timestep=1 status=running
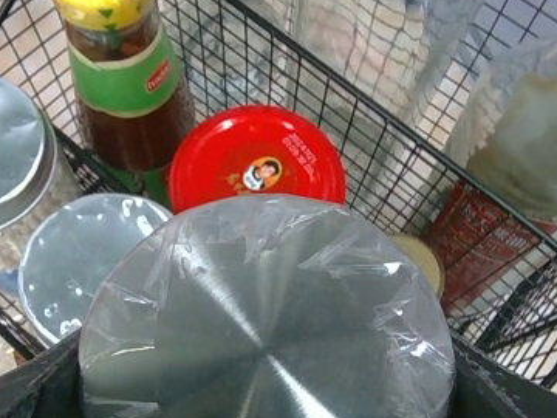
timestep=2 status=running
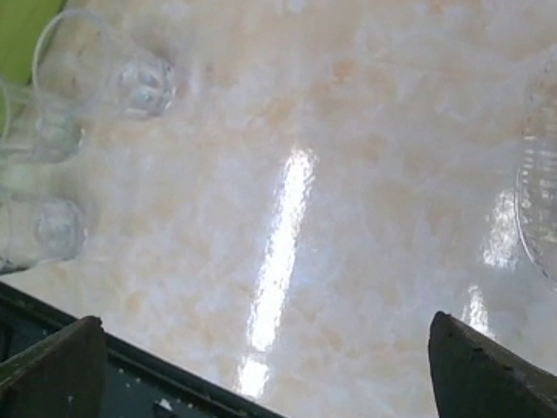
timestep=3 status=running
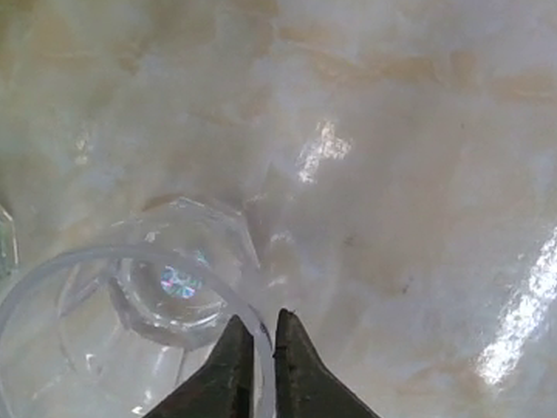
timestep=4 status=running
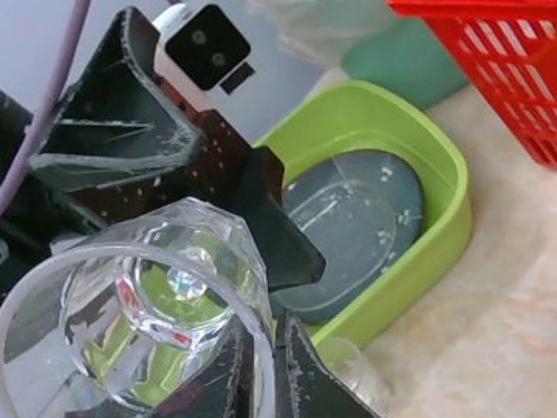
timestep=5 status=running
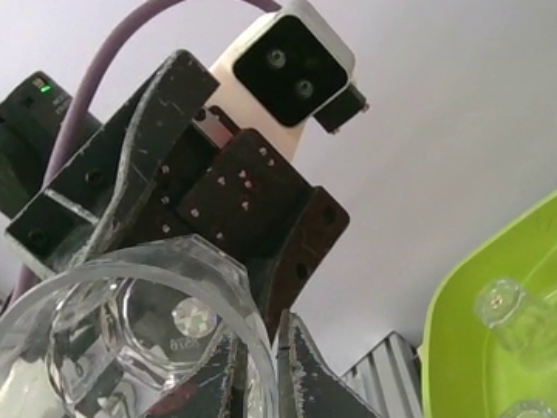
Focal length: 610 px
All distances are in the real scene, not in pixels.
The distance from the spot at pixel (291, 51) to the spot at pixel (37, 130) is 0.127 metres.
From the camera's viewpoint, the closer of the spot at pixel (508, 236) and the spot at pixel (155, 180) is the spot at pixel (155, 180).
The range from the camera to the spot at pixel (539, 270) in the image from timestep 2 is 0.296 metres.
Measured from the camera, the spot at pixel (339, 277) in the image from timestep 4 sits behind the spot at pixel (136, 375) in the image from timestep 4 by 0.393 metres.
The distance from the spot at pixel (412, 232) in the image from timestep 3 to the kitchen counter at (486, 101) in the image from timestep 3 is 0.045 metres.
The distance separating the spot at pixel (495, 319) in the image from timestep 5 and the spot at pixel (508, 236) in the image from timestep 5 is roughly 0.092 metres.
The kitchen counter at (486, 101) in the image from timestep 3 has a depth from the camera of 0.182 metres.
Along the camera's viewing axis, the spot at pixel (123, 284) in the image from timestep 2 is 0.430 metres out.
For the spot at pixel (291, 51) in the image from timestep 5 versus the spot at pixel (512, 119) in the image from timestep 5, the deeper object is the spot at pixel (512, 119) in the image from timestep 5.
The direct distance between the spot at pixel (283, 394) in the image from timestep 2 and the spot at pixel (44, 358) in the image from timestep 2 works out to 0.272 metres.
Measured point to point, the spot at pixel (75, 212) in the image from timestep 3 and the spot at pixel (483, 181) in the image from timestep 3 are 0.133 metres apart.
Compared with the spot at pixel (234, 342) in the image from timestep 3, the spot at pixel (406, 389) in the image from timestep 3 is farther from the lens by 0.077 metres.
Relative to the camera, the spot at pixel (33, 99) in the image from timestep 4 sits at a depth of 0.694 metres.
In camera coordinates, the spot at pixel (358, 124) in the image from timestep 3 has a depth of 0.188 metres.
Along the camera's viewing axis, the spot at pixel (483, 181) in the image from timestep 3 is 0.185 metres out.
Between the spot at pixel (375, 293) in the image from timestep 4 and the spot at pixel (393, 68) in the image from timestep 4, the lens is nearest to the spot at pixel (375, 293) in the image from timestep 4.
